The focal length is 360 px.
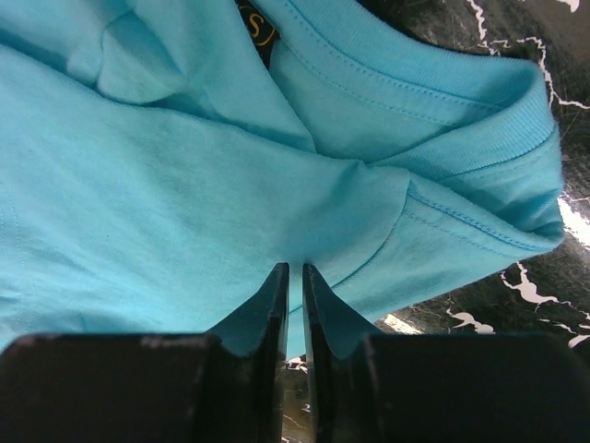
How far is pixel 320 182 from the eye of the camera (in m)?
0.14

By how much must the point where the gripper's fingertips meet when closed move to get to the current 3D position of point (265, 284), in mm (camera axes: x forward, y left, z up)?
(-30, 9, 0)

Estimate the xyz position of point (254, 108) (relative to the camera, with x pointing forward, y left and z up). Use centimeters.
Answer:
(12.4, 1.5, 4.0)

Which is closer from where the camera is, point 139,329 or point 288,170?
point 288,170

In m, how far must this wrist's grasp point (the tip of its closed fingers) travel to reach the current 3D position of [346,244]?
0.02

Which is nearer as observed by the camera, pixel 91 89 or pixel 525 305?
pixel 91 89

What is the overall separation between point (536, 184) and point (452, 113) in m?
0.04

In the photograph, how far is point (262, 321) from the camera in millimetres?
87

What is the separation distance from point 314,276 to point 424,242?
45 mm

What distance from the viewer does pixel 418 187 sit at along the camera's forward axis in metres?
0.13

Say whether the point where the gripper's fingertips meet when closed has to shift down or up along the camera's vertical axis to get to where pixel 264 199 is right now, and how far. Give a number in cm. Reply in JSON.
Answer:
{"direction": "up", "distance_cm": 3.0}

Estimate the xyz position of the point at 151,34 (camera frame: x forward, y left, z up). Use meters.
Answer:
(0.109, 0.045, 0.058)

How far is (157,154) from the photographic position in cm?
13.4

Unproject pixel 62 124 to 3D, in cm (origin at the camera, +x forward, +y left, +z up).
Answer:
(12.8, 8.5, 3.6)

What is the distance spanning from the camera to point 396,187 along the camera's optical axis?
129 mm

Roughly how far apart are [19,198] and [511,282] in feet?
0.74

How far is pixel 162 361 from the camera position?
33 mm

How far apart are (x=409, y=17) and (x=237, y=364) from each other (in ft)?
0.36

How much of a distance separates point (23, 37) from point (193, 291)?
120mm

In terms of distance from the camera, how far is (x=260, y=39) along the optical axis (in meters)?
0.11

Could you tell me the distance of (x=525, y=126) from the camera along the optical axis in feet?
0.36

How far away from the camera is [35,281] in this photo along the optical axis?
0.620ft

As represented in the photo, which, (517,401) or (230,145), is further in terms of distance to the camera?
(230,145)

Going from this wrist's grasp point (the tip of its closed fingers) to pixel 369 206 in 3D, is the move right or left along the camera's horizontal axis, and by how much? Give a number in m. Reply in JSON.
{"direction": "right", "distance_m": 0.028}

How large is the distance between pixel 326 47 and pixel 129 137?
0.08 metres

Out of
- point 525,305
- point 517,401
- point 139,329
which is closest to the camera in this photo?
point 517,401

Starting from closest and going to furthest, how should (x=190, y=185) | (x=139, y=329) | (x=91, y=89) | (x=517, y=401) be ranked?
1. (x=517, y=401)
2. (x=91, y=89)
3. (x=190, y=185)
4. (x=139, y=329)
